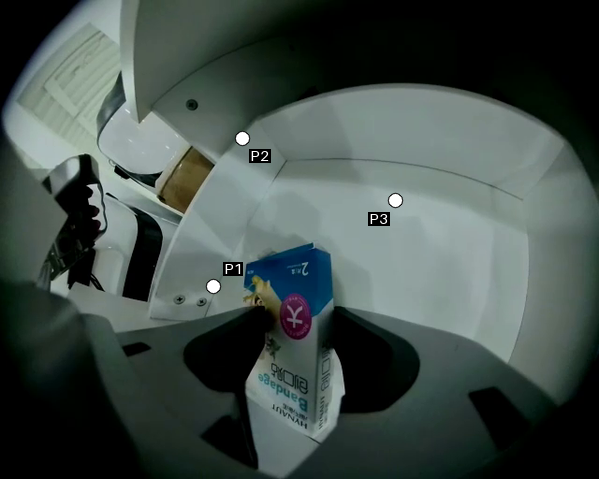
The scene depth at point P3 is 11.4 centimetres.
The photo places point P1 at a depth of 17.7 centimetres.
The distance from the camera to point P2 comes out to 15.0 centimetres.
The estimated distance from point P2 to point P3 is 18.8 centimetres.
